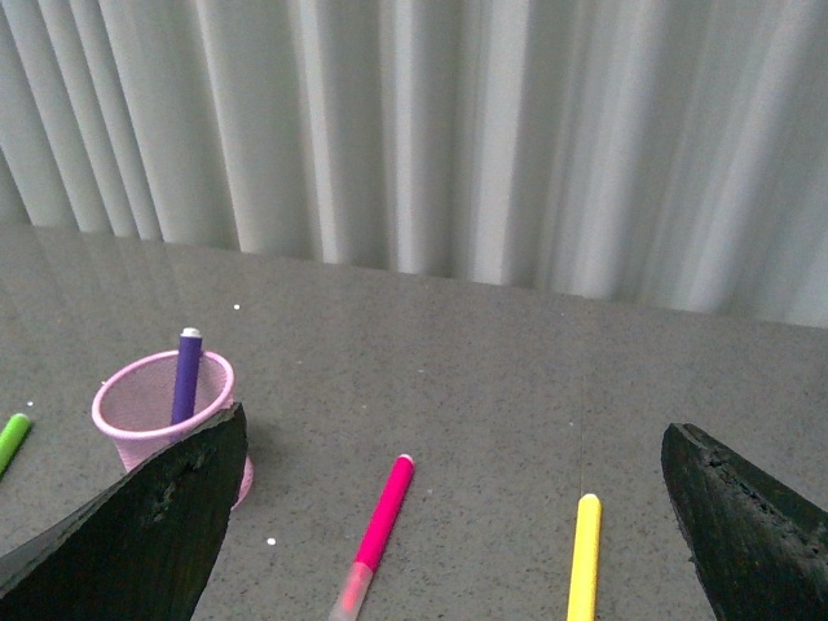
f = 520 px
Suppose a fan blew on the yellow marker at pixel column 588, row 529 from the side that faces the centre of the picture. Which way would it get pushed, right or left?
Answer: right
If this image were a map with north pointing down, which of the yellow marker at pixel column 588, row 529 or the pink cup at pixel column 133, row 401 would lie further north?
Answer: the yellow marker
Which way must the camera pan, left or right, for the pink cup at pixel column 133, row 401 to arrive at the middle of the frame?
Answer: left
If this photo were printed as a transparency, would the purple pen at pixel column 190, row 337 appear on the left or right when viewed face-down?
Answer: right
Would the pink pen at pixel column 366, row 562 have a smaller row number than the pink cup at pixel column 133, row 401 in an image array where row 0 is the top?
Answer: no
Which direction, left or right, should a viewer glance to move from the pink cup at pixel column 133, row 401 over to the yellow marker at pixel column 588, row 529 in this picture?
Answer: right
